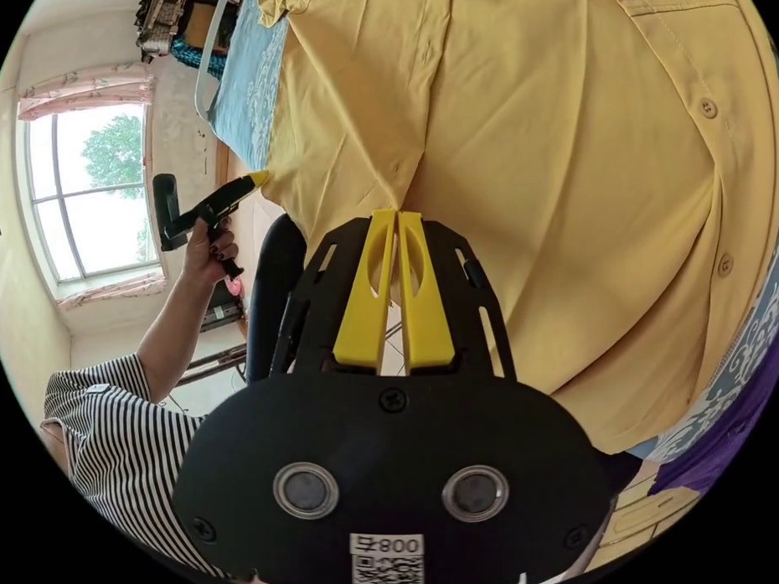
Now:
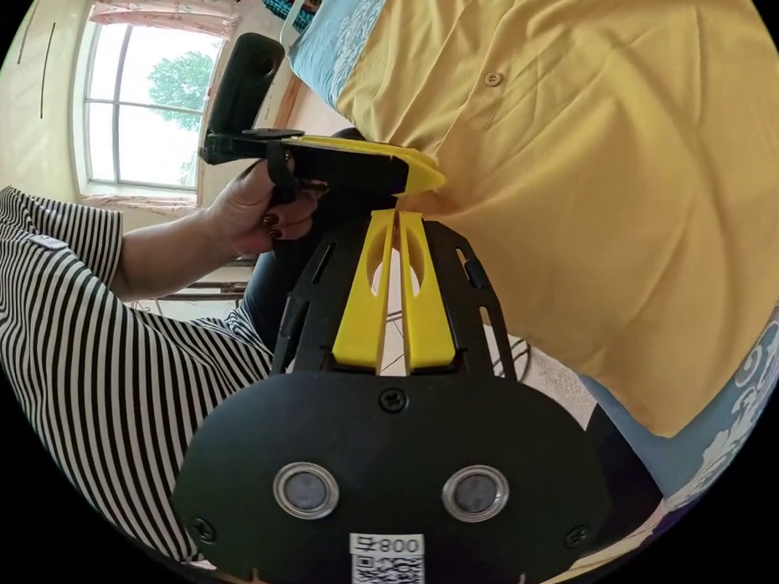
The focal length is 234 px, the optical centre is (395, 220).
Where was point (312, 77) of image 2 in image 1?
[236, 146]
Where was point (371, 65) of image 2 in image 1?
[282, 147]
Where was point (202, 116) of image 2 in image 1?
[143, 186]
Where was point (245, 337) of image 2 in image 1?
hidden
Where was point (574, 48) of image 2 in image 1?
[449, 125]
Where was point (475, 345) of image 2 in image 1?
on the gripper
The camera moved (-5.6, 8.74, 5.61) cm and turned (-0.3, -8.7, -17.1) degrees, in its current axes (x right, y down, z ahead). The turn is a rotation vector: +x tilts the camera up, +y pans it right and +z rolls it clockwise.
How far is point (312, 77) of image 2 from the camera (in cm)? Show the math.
Same point in image 1: (236, 146)
Lens distortion: too large to triangulate
Depth by eye ≈ 63.5 cm
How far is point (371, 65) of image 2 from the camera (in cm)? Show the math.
Same point in image 1: (282, 147)
Lens distortion: too large to triangulate
Depth by eye ≈ 35.9 cm
